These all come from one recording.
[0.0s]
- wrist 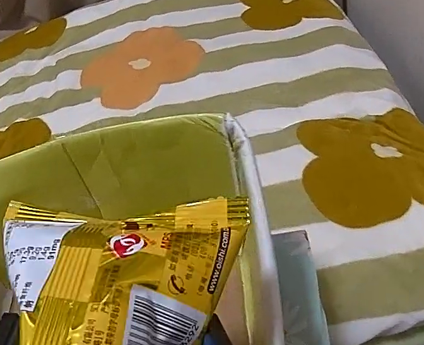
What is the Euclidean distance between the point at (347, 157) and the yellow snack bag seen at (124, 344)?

Approximately 513 mm.

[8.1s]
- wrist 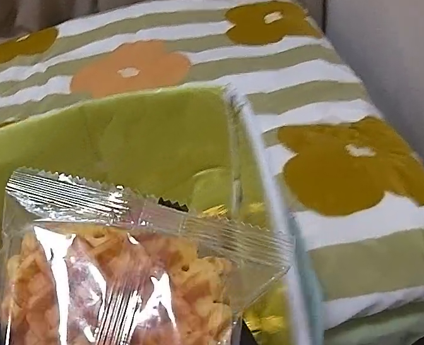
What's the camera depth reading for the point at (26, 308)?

Approximately 98 mm.

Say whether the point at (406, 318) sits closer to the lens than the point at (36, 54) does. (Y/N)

Y.

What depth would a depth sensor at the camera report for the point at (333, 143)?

Approximately 631 mm.

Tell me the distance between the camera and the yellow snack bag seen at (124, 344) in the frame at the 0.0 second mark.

Approximately 87 mm.

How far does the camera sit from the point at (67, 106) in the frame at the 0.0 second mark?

Approximately 808 mm.

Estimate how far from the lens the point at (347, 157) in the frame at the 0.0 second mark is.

Approximately 545 mm.

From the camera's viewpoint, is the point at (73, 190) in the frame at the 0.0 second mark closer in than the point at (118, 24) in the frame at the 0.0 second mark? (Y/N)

Y.

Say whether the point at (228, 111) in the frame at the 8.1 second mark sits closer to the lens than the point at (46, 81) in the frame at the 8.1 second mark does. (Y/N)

Y.

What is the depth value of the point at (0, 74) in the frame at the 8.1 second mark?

Approximately 988 mm.

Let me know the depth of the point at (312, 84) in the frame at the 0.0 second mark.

Approximately 711 mm.

